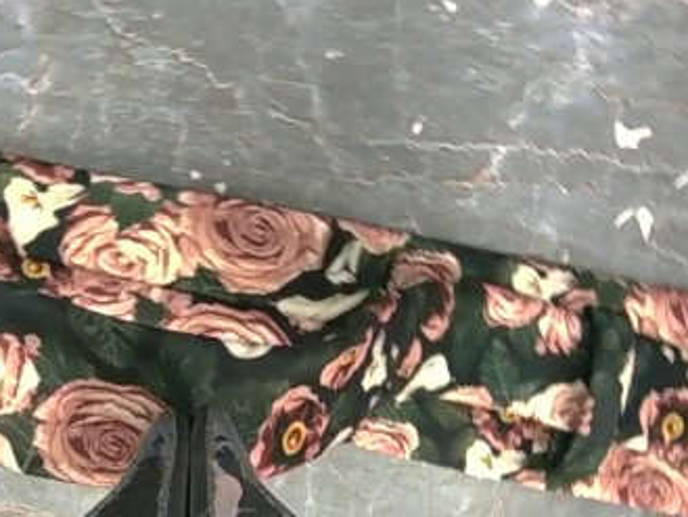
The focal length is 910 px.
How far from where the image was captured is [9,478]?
0.728 feet

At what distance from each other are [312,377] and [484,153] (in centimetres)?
8.4

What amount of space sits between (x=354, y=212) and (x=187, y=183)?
0.151 ft

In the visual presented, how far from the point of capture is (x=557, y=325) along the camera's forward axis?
25.6 centimetres

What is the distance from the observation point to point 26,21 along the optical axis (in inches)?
8.39

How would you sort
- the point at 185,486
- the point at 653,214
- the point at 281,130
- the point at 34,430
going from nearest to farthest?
the point at 185,486 → the point at 34,430 → the point at 281,130 → the point at 653,214

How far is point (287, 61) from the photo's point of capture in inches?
9.29

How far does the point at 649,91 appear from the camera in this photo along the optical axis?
272mm

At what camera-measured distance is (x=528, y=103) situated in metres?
0.260

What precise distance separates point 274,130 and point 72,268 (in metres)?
0.063

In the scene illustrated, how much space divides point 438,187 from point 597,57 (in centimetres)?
5.7

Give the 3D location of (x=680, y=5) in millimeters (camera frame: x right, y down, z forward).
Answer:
(91, -69, 272)

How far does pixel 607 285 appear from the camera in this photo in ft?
0.890

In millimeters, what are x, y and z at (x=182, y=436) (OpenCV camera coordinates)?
(-23, 26, 127)

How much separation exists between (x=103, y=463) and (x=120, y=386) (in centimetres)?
1.7

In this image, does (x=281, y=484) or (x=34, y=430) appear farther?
(x=281, y=484)

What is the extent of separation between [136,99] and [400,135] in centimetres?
7.1

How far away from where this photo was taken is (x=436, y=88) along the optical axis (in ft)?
0.822

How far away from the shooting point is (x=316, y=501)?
0.252 m

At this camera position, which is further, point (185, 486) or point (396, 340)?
point (396, 340)

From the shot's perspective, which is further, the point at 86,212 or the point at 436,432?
the point at 436,432

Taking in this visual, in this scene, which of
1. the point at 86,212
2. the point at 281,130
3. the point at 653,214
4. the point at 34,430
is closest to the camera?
the point at 34,430

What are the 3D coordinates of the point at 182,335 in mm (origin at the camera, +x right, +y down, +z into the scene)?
(-39, 18, 211)
